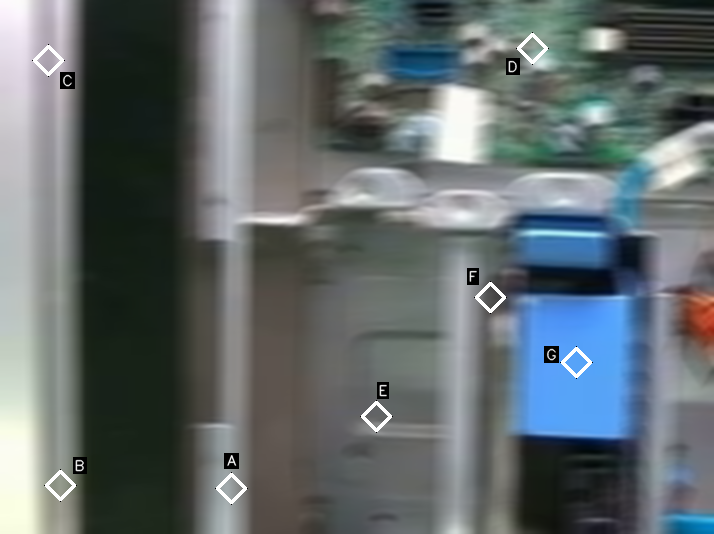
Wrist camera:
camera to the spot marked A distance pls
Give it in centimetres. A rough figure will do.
18 centimetres
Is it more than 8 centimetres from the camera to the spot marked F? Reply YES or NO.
YES
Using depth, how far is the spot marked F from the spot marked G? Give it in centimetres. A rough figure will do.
2 centimetres
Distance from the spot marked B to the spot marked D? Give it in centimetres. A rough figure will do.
23 centimetres
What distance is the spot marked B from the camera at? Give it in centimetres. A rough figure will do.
37 centimetres
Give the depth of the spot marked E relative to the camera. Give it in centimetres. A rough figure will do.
34 centimetres
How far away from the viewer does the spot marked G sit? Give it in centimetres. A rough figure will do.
18 centimetres
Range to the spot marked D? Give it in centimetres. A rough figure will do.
31 centimetres
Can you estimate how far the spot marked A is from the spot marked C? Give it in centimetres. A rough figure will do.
23 centimetres
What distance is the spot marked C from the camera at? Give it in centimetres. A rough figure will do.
36 centimetres
